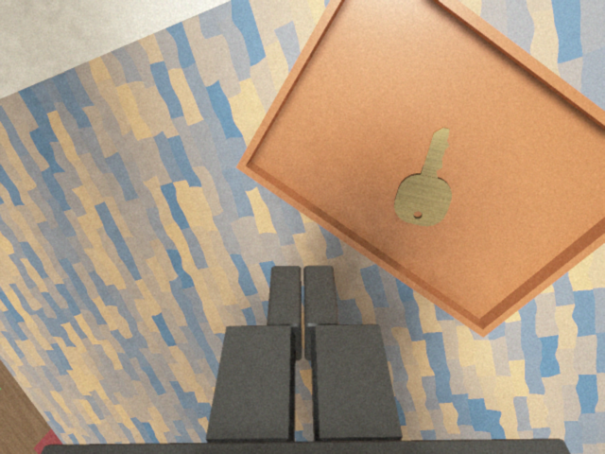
### What is the distance between the camera and the tray seen at (492, 164)? Roughly is fine. Spell it out.
Seventeen centimetres.

### Between the point at (6, 245) and the key seen at (425, 187), which is further from where the shot was taken?
The point at (6, 245).

### I want to know how far the point at (358, 23) is from the camera. Roughly is fine. Spell it out.
Fifteen centimetres.

### How far away does the point at (223, 29) sit from the point where this was shot? Roughly is fine. Spell it out.
Seventeen centimetres.

### Tell me how far into the scene the point at (281, 178) sits, measured from the camera. Roughly is fine. Spell it out.
Nineteen centimetres.

### Is the point at (421, 71) in excess of 30 centimetres from the lens?
No.

### Checking: how far is the point at (198, 350) from my camera right now? Roughly is fine. Spell it out.
Twenty-six centimetres.

